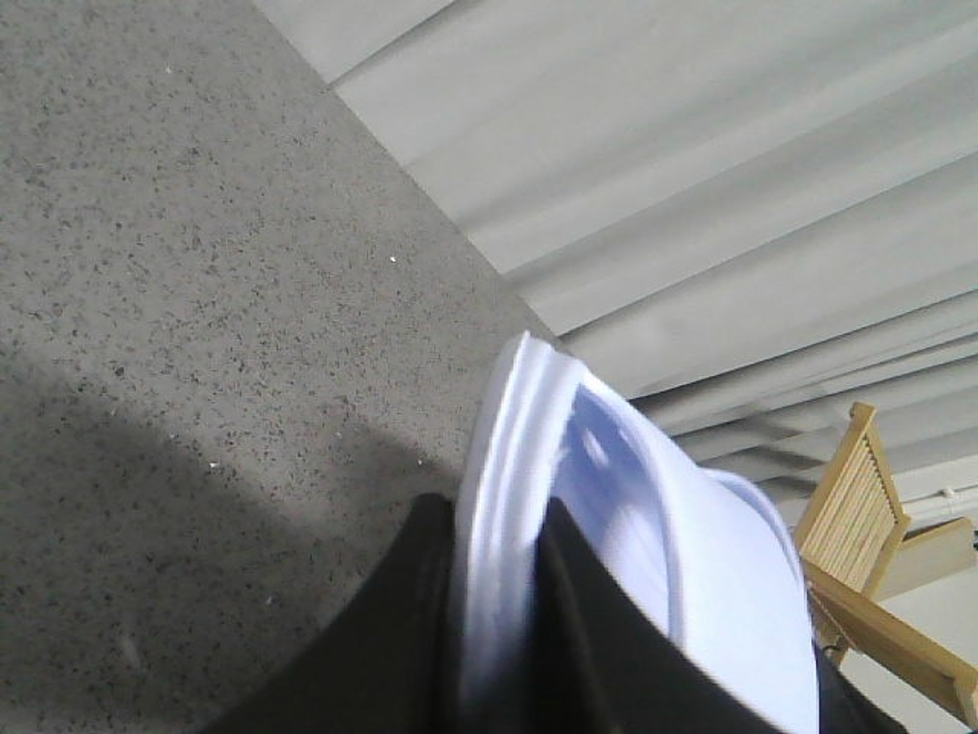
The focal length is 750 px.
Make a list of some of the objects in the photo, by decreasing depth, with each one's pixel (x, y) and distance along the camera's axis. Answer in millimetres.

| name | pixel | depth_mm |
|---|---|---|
| wooden frame | [854, 522] | 1039 |
| wooden frame | [945, 678] | 761 |
| white curtain | [754, 220] | 682 |

